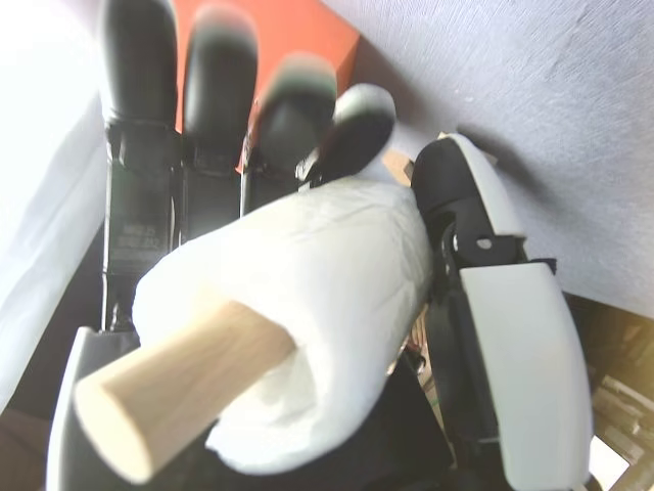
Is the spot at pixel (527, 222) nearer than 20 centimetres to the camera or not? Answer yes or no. no
